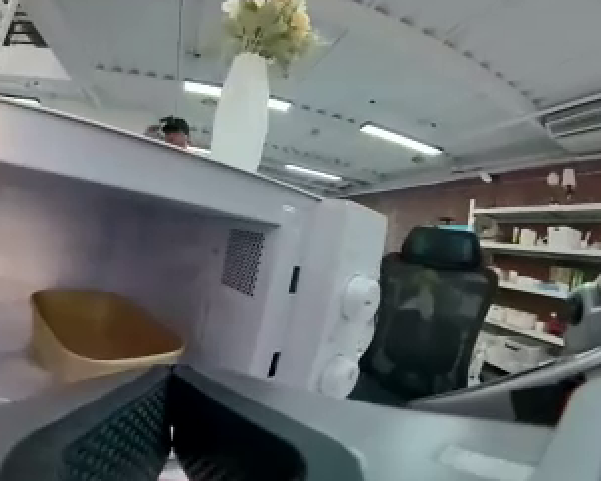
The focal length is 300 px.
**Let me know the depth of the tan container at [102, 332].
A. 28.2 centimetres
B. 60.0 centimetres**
A

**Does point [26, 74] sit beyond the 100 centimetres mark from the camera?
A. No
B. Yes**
B

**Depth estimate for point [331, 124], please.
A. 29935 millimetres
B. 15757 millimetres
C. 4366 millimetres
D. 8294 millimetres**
C

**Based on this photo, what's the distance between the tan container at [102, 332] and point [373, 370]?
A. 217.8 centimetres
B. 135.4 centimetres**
B

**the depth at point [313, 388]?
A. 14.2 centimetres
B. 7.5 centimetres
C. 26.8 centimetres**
C

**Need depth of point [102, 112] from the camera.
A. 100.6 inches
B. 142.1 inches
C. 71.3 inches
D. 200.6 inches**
B

